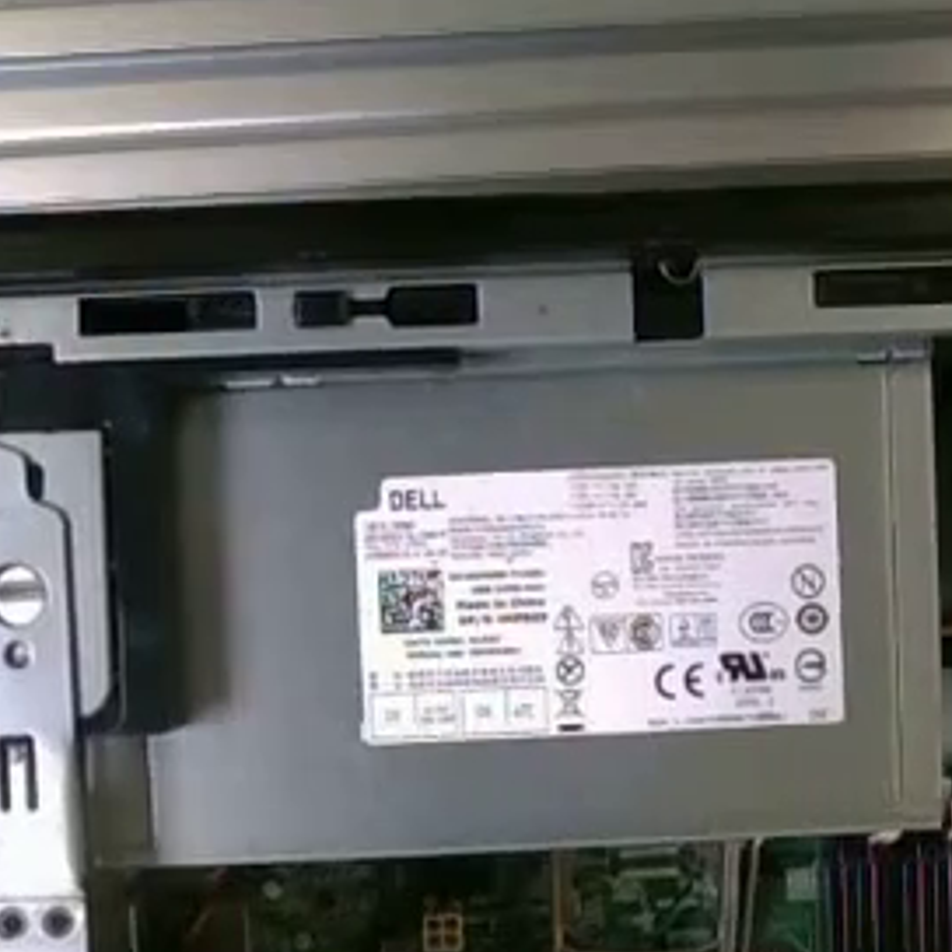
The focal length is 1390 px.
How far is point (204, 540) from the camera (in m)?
0.22
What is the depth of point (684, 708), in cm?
22.4
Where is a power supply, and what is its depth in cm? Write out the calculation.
Pixel: (523, 603)
Edges: (175, 616), (933, 579)
Apparent size = √((933 - 175)² + (616 - 579)²) = 759 px
True size ≈ 12.2 cm
Distance from the camera = focal length × true size / apparent size = 1390 × 12.2 / 759 = 22.3 cm
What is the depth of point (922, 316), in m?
0.21
